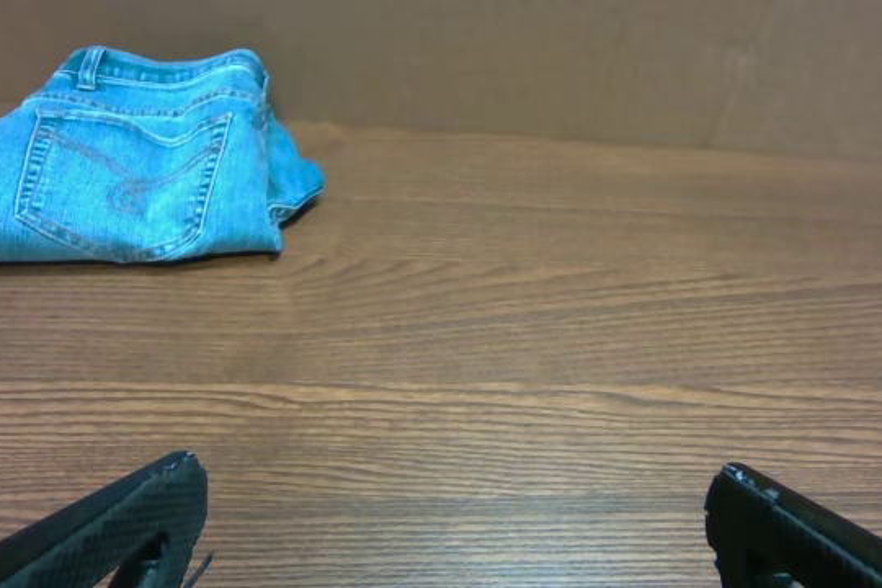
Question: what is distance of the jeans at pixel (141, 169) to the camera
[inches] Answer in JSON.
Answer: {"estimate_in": 15.1}

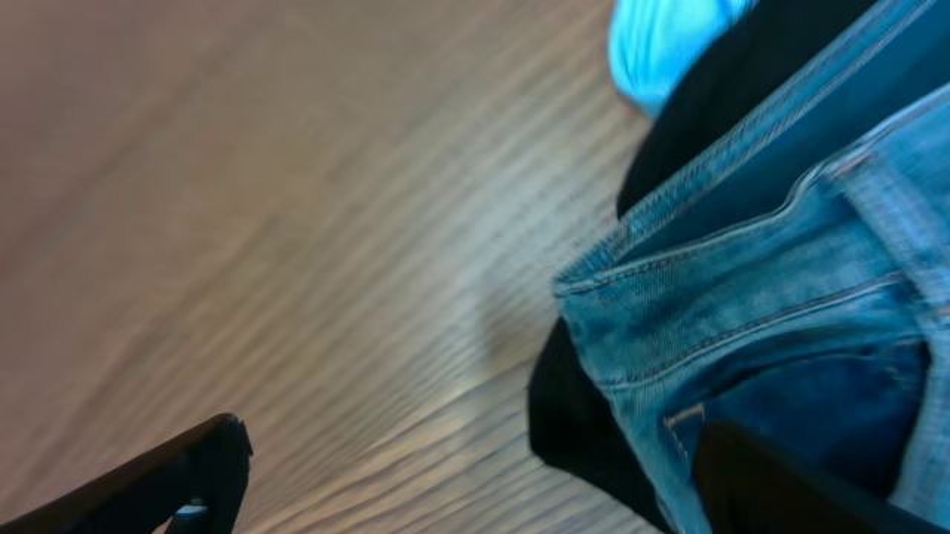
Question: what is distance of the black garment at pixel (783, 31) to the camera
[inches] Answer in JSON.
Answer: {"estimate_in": 5.8}

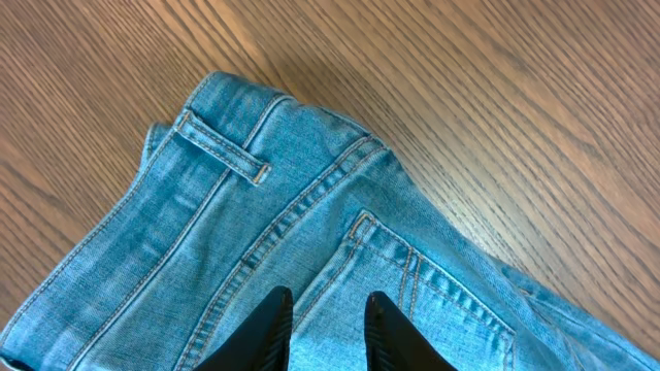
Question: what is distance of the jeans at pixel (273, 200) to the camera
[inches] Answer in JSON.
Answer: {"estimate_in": 8.3}

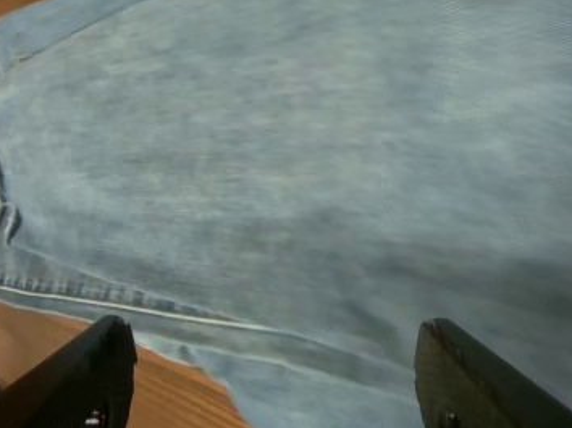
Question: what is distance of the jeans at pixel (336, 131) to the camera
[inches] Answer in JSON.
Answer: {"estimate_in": 9.1}

